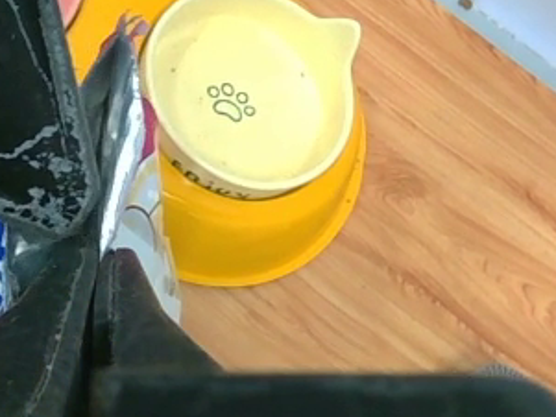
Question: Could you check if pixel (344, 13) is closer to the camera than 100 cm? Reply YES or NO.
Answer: YES.

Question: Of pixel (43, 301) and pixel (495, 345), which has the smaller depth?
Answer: Pixel (43, 301).

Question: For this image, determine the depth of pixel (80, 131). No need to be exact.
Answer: 13 cm.

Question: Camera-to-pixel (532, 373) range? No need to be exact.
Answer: 57 cm.

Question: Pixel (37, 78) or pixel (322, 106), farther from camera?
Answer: Pixel (322, 106).

